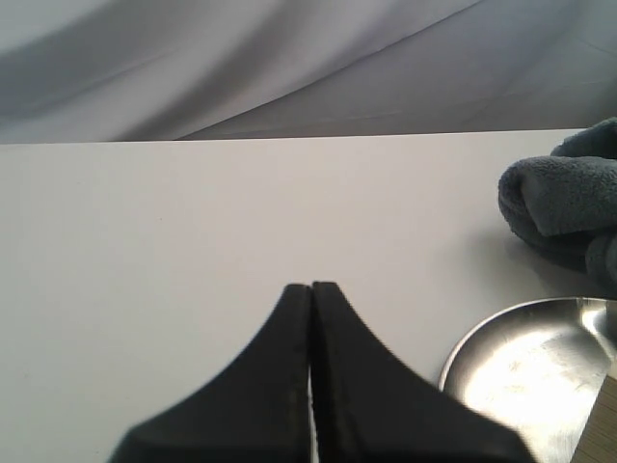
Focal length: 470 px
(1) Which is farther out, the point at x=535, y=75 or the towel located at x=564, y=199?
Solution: The point at x=535, y=75.
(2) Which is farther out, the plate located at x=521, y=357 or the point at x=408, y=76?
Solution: The point at x=408, y=76.
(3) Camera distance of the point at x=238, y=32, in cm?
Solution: Around 104.9 cm.
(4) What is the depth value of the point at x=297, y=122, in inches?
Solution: Around 45.6 in.
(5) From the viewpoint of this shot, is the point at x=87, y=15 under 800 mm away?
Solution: Nope.
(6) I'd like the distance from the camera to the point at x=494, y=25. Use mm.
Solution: Around 1023 mm.
